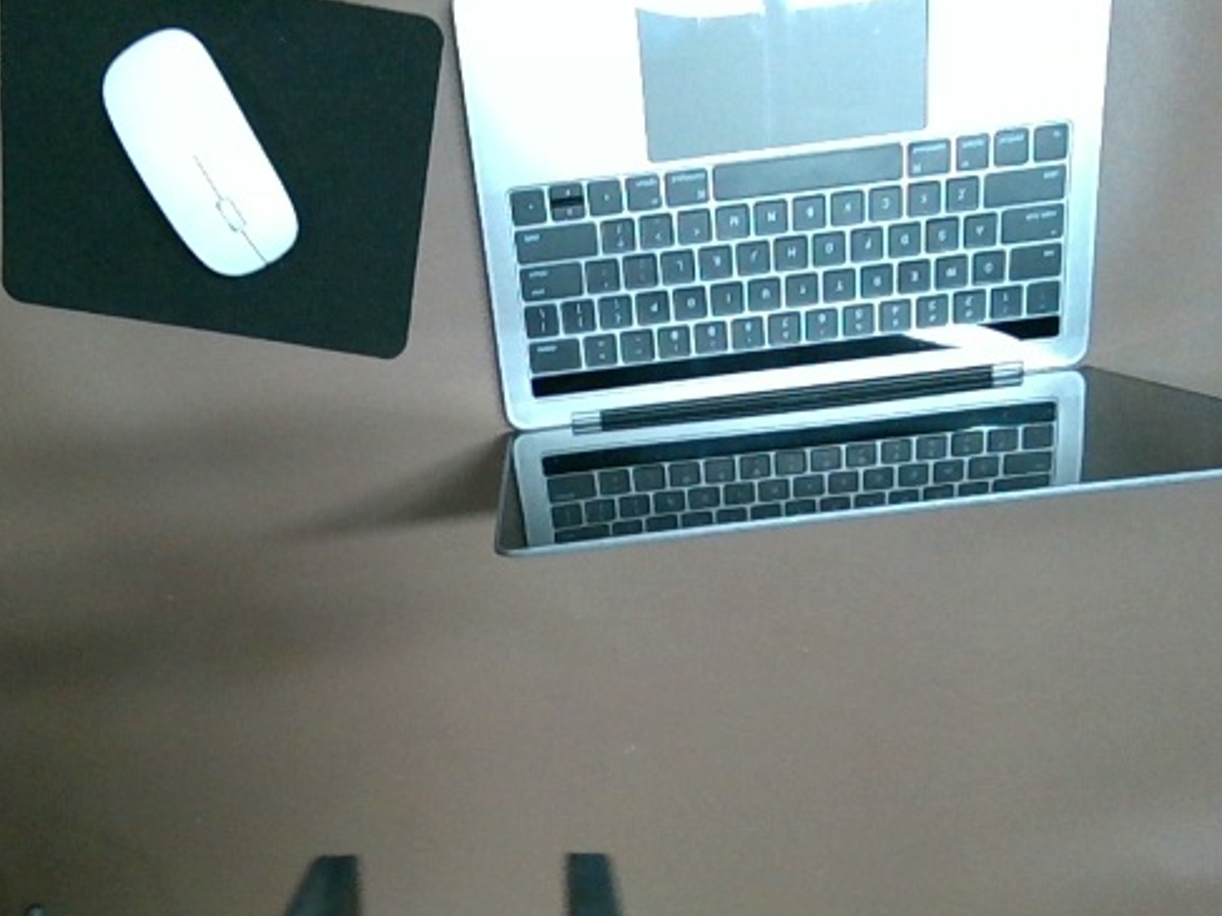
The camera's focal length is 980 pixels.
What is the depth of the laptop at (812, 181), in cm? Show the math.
Real span ≈ 30.2 cm
Opposite edges: (483, 220), (1101, 147)
Span in the image = √((1101 - 483)² + (220 - 147)²) = 622 px
Distance from the camera = focal length × real span / span in the image = 980 × 30.2 / 622 = 47.6 cm
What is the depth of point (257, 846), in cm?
60.2
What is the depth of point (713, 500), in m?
0.407
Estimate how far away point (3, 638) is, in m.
0.557
